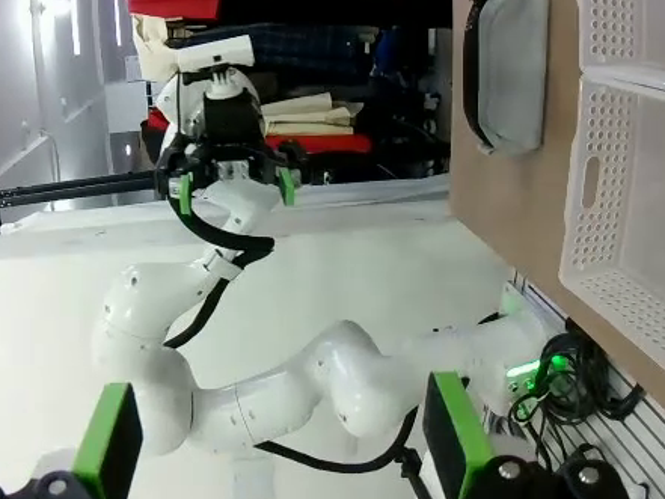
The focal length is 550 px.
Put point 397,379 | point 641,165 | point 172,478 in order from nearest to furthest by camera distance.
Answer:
point 641,165 → point 397,379 → point 172,478

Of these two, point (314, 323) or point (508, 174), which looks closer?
point (508, 174)

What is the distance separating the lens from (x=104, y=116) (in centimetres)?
587.9

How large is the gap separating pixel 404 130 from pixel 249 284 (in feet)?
3.932

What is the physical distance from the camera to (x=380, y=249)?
1956mm

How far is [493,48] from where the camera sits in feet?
2.047

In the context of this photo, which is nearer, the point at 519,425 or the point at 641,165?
the point at 641,165

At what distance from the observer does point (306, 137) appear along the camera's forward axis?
195.3 cm

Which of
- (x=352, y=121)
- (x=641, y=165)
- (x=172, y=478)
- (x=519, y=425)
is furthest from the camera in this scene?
(x=172, y=478)

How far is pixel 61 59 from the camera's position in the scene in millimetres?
4194

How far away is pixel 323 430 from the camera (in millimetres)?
2143

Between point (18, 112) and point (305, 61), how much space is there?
2561 millimetres

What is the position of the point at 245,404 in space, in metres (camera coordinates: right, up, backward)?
(-0.136, -0.248, -0.841)

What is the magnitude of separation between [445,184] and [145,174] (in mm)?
1279

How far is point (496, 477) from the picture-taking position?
0.098 meters

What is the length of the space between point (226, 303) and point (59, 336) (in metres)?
0.645

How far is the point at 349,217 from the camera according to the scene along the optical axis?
2032mm

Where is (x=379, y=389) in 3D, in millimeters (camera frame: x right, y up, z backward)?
(72, -207, -795)

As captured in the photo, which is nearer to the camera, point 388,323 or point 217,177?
point 217,177

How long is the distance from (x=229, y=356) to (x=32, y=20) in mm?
3208

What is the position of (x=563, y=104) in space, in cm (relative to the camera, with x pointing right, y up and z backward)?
(28.1, 17.0, -60.6)

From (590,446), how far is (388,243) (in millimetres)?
1255

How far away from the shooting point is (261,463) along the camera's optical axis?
86.46 inches
